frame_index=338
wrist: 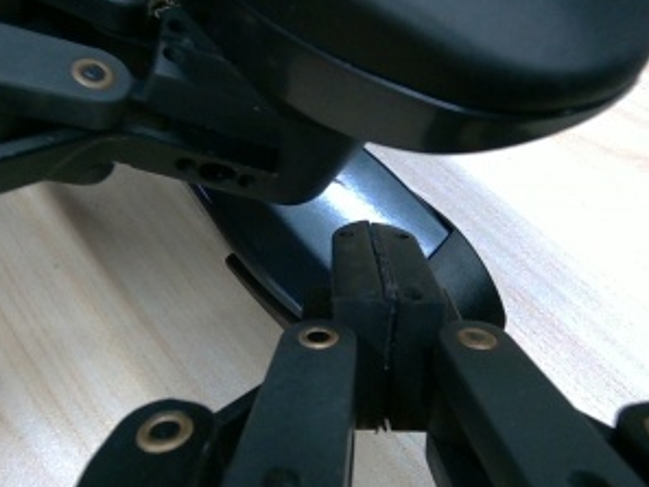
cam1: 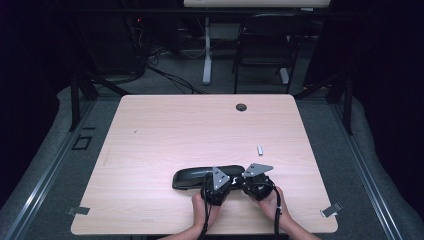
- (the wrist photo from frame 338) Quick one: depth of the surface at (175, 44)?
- 2.5 inches or so.
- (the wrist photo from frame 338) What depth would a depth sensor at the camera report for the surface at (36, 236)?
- About 5.4 inches from the camera.
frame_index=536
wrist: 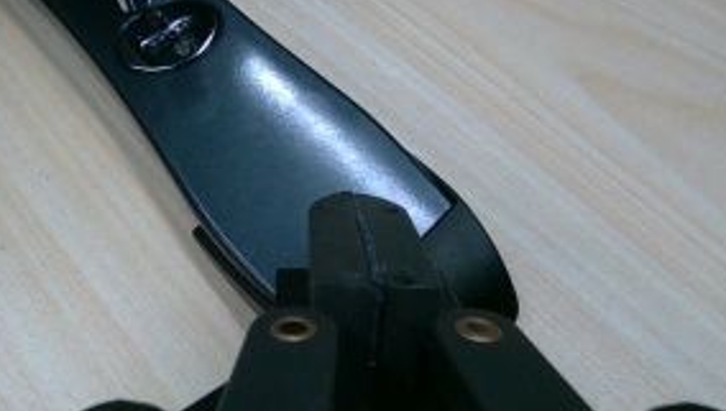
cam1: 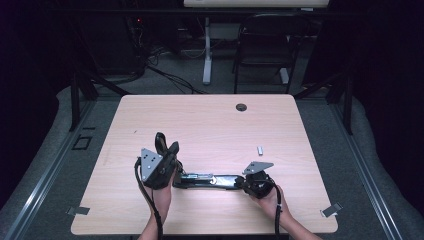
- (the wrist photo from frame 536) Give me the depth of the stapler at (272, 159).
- Roughly 4.8 inches.
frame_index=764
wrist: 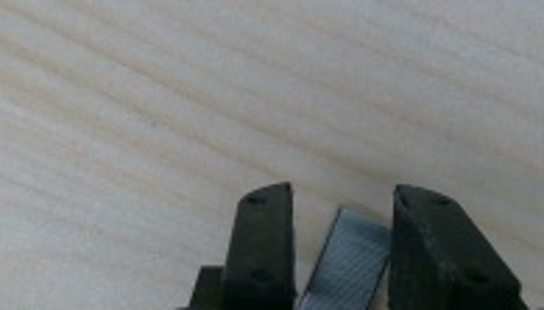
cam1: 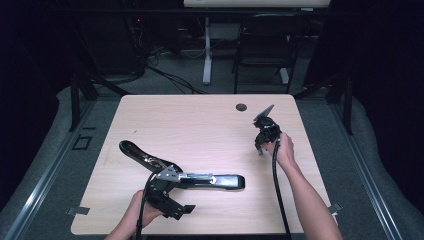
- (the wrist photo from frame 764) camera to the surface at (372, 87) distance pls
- The depth is 4.9 inches.
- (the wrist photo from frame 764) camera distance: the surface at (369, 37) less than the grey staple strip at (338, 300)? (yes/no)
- no
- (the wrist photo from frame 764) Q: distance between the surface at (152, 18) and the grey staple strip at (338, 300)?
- It's about 2.7 inches.
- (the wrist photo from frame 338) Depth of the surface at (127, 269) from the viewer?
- I'd say 5.2 inches.
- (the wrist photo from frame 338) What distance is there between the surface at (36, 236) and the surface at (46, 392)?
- Roughly 1.8 inches in a straight line.
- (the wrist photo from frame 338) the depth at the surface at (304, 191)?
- Estimated at 3.1 inches.
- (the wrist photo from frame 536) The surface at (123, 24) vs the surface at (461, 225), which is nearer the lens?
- Closer: the surface at (461, 225)
